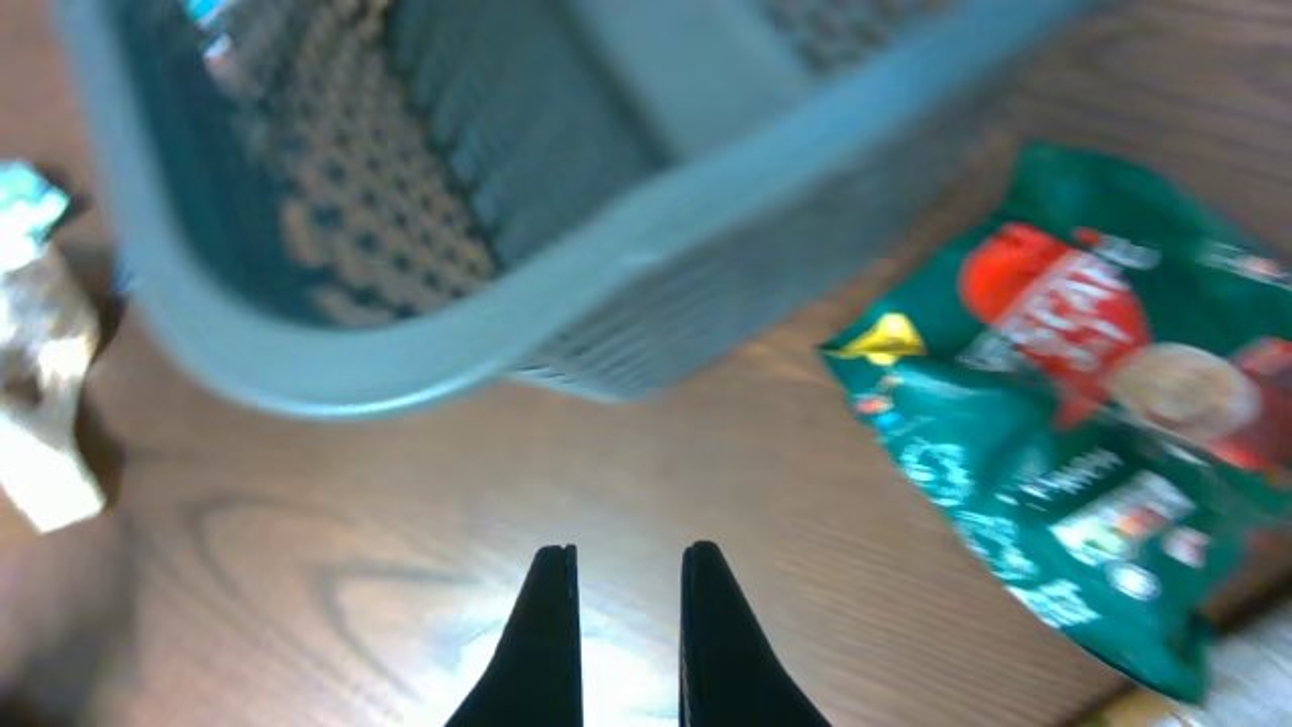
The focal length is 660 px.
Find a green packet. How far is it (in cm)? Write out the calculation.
Location: (1064, 370)
Edge pixels: (980, 554), (1278, 264)
Apparent size = √((1278 − 980)² + (554 − 264)²) = 416 px
Real size ≈ 18.5 cm
Distance = focal length × real size ÷ apparent size = 660 × 18.5 ÷ 416 = 29.4 cm
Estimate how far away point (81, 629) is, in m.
0.436
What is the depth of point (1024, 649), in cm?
33.8
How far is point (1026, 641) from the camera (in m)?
0.339
